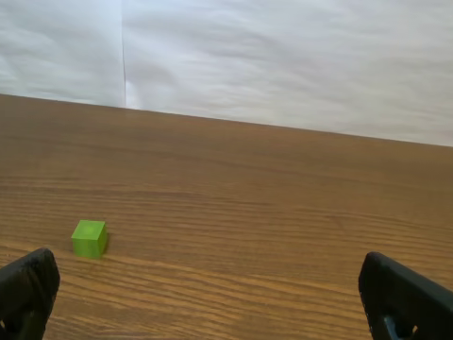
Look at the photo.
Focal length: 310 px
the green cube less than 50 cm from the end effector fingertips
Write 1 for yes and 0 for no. 1
